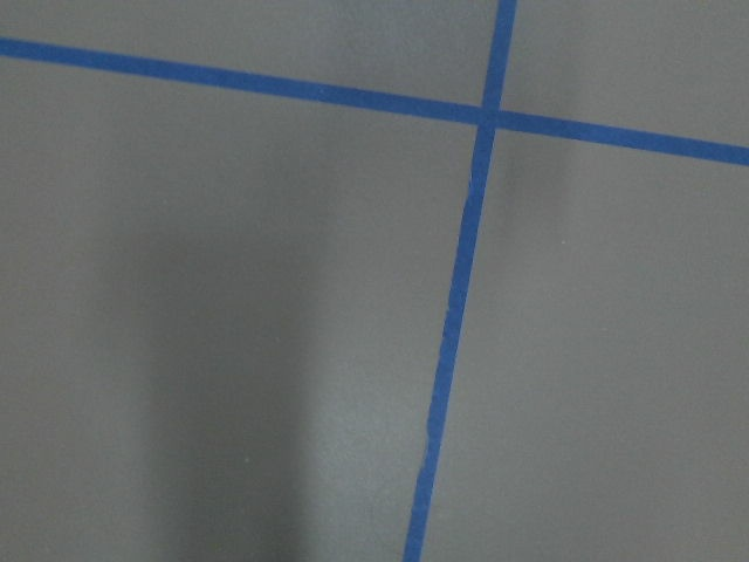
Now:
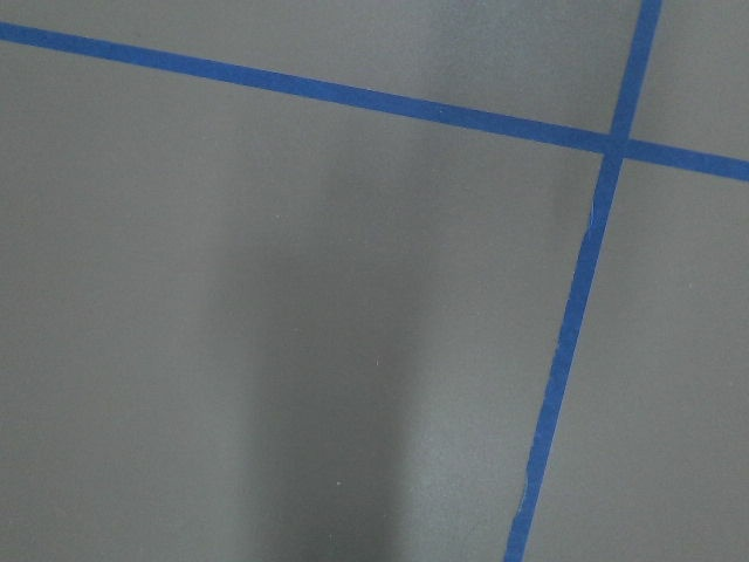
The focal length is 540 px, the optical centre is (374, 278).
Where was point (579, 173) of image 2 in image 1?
[456, 145]
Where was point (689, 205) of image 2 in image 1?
[557, 170]
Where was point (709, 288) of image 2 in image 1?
[579, 246]
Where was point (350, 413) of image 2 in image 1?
[256, 390]
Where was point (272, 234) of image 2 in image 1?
[164, 219]
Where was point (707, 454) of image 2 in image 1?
[587, 398]
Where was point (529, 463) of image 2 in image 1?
[429, 420]
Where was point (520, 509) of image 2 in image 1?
[424, 465]
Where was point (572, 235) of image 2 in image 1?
[454, 204]
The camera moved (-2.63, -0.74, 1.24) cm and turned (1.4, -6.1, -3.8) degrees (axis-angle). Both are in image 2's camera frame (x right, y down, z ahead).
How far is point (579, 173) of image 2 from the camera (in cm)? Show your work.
Match in image 1: (456, 145)
Lens distortion: small
Corrected for the turn = (456, 145) rotated by (-1.4, 6.1, 3.8) degrees = (524, 164)
Shift in x = 524 - 579 = -55 px
Pixels from centre = 524 - 374 = 150 px
Depth = (focal length * move right - pixels from centre * move ahead) / shift = (540 * (-2.63) - 150 * 1.24) / (-55) = (-1420.2 - 186) / (-55) = -1606.2 / (-55) = 29.2 cm
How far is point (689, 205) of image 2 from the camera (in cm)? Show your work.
Match in image 1: (557, 170)
Lens distortion: small
Corrected for the turn = (557, 170) rotated by (-1.4, 6.1, 3.8) degrees = (629, 194)
Shift in x = 629 - 689 = -60 px
Pixels from centre = 629 - 374 = 255 px
Depth = (focal length * move right - pixels from centre * move ahead) / shift = (540 * (-2.63) - 255 * 1.24) / (-60) = (-1420.2 - 316.2) / (-60) = -1736.4 / (-60) = 28.9 cm
